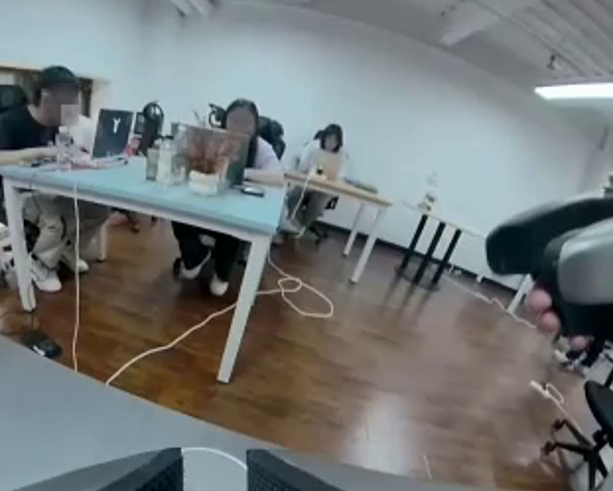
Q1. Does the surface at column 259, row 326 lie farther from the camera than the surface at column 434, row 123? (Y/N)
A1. N.

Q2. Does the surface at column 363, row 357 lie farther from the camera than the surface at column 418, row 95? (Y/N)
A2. N.

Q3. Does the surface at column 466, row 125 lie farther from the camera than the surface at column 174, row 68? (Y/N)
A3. Y.

